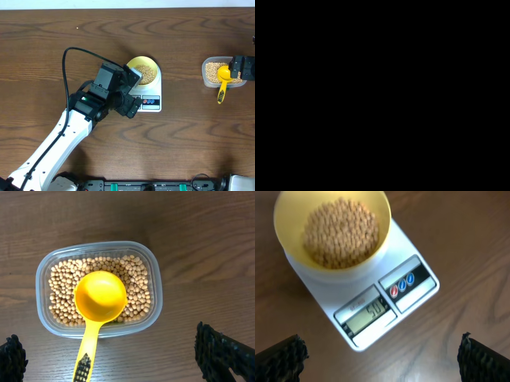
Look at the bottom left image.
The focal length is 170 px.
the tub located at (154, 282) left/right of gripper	right
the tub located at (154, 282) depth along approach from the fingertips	12.7 centimeters
